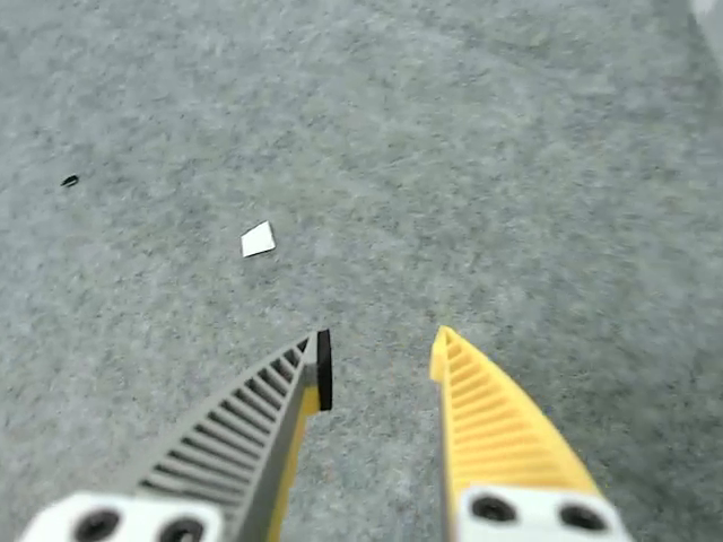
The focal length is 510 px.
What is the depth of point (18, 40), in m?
0.278
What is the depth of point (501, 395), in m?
0.101
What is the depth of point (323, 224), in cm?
21.8
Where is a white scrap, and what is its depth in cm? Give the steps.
Pixel: (258, 239)
Opposite edges: (241, 243), (272, 234)
Apparent size = sqrt((272 - 241)**2 + (243 - 234)**2) = 32 px
Physical size ~ 1.4 cm
Distance from the camera = focal length * physical size / apparent size = 510 * 1.4 / 32 = 22.3 cm
